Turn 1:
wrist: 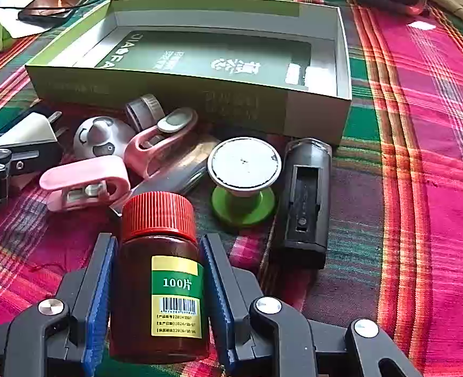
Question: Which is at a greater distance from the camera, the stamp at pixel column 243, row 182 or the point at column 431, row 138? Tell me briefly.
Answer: The point at column 431, row 138 is the more distant one.

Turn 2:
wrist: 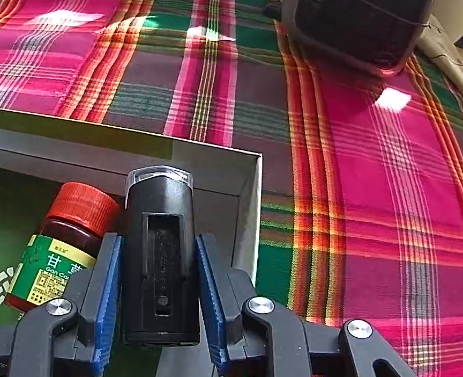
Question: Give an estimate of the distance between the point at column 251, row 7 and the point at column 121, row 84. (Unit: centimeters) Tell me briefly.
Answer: Roughly 16.9 cm in a straight line.

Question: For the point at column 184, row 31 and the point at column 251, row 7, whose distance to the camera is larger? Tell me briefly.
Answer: The point at column 251, row 7, I'd say.

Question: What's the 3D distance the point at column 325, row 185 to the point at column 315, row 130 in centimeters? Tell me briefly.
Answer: roughly 4.2 cm

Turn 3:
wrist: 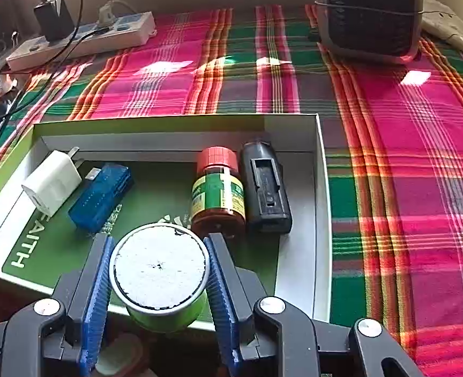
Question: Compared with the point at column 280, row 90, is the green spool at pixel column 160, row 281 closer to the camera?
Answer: yes

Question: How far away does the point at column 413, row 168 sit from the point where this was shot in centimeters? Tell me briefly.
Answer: Maybe 22.7 cm.

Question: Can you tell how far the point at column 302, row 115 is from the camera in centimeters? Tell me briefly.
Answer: 22.0 cm.

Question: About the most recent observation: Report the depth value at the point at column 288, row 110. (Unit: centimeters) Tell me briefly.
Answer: The depth is 28.6 cm.

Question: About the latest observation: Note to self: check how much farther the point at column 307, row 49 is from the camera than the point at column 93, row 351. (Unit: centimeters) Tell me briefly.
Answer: Close to 28.8 cm.

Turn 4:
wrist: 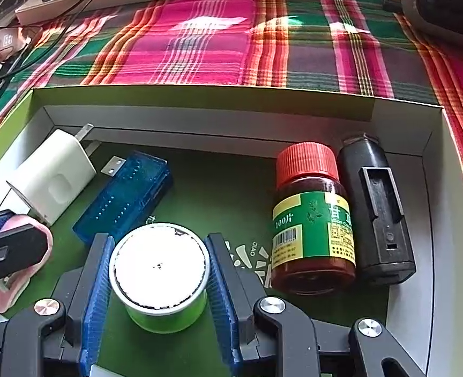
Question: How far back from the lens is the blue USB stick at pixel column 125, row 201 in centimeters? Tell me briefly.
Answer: Depth: 14.5 cm.

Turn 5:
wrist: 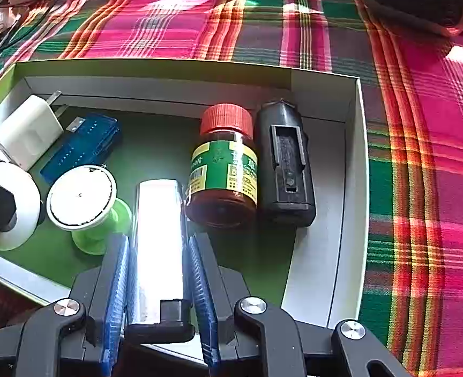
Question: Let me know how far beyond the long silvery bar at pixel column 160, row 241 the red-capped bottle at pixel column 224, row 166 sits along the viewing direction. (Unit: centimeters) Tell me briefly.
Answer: Roughly 2.4 cm farther from the camera.

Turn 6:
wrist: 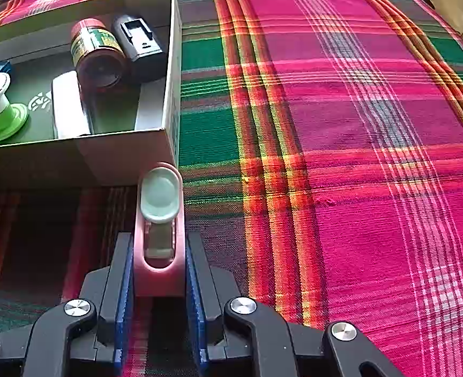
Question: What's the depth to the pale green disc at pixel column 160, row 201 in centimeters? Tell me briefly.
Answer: Maybe 11.9 cm.

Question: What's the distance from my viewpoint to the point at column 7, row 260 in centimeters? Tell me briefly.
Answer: About 12.8 cm.

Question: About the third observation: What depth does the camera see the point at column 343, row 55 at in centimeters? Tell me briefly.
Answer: The point at column 343, row 55 sits about 33.4 cm away.

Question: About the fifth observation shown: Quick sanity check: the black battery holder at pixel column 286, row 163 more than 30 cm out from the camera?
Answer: no

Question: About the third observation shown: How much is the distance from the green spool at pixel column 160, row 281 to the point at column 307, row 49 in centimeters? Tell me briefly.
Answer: Approximately 34.2 cm.

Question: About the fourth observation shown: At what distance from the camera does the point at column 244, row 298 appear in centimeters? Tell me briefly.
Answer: Estimated at 8.7 cm.

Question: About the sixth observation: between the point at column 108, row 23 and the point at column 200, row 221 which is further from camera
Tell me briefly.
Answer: Probably the point at column 108, row 23.

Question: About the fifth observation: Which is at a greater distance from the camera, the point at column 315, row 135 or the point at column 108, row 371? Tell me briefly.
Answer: The point at column 315, row 135.

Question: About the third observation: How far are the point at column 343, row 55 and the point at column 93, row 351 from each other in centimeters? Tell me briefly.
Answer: Approximately 35.9 cm.

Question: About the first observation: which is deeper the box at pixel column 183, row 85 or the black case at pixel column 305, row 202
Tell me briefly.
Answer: The box is further.

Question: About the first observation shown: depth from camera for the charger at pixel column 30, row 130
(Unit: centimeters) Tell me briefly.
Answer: 17.4 cm or so.

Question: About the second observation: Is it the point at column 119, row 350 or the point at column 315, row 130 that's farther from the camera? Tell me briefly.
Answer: The point at column 315, row 130.

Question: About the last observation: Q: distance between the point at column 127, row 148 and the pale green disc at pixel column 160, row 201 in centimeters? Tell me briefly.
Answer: Approximately 2.7 cm.

